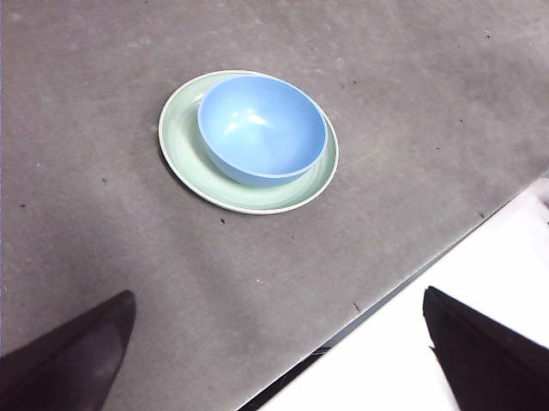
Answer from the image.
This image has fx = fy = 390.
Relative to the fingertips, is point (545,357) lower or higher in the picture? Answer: lower
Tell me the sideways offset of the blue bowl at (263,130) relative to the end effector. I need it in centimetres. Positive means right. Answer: -2.1
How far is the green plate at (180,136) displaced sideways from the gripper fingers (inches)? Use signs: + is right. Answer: -4.4
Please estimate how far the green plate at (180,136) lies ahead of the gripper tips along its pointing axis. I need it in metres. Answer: 0.326
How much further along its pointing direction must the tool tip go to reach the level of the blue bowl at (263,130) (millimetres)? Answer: 355
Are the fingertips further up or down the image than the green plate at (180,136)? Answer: down
